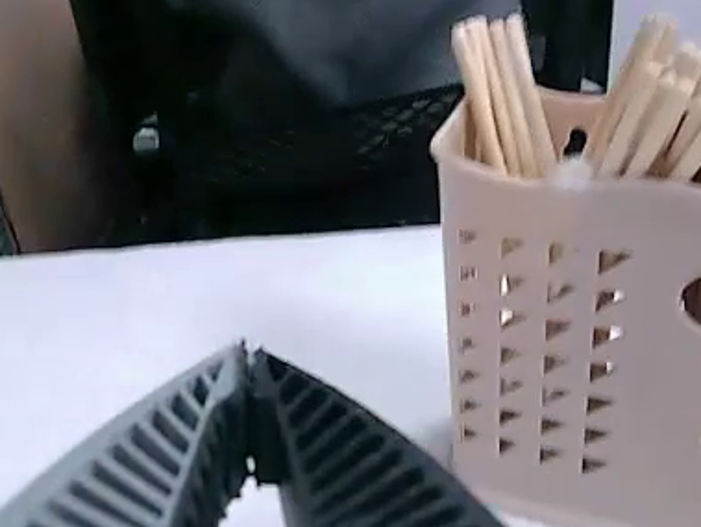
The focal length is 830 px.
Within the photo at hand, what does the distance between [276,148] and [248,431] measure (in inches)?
29.20

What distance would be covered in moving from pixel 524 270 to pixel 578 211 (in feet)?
0.094

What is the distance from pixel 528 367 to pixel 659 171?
3.26 inches

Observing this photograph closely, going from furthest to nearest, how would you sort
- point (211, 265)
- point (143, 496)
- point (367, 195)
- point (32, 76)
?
point (32, 76) → point (367, 195) → point (211, 265) → point (143, 496)

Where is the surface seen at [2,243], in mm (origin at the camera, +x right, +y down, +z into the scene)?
(-512, -29, 1204)

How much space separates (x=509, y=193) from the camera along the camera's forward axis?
0.261 m

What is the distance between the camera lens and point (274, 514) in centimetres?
34.9

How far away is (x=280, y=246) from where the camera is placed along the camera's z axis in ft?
1.725

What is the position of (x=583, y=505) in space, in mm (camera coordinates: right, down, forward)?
(87, 90, 328)

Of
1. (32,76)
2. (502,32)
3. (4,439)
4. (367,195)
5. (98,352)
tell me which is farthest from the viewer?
(32,76)

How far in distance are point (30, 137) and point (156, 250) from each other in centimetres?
82.5

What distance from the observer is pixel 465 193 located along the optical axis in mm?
269

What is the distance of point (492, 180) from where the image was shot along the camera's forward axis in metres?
0.263

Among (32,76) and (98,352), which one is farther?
(32,76)

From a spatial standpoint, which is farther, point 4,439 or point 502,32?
point 4,439

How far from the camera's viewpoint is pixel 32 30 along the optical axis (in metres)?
1.262

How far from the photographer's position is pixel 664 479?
309 millimetres

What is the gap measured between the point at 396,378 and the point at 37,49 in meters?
1.091

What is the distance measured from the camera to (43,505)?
0.307 ft

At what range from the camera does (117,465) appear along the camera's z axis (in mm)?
100

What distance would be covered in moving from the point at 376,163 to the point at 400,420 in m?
0.497

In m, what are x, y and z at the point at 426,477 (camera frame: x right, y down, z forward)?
(0.009, 0.025, 0.102)

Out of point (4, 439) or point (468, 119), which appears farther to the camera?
point (4, 439)
